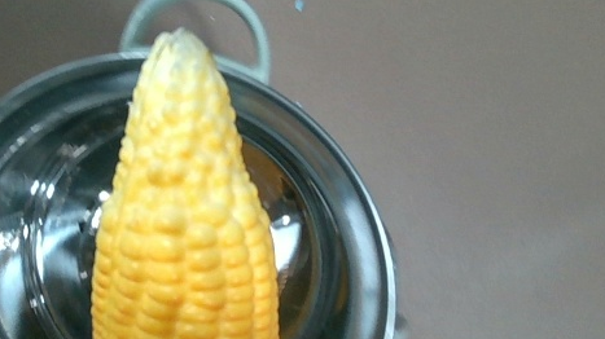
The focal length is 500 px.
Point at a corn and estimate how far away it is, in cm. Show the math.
Pixel: (184, 294)
Edge pixels: (92, 286), (275, 281)
Span in the image = sqrt((275 - 92)**2 + (286 - 281)**2) = 183 px
Actual span ~ 4.0 cm
Distance from the camera = focal length * actual span / span in the image = 500 * 4.0 / 183 = 10.9 cm
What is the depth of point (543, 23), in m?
0.340
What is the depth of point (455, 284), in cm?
37.1
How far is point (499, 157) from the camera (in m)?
0.355
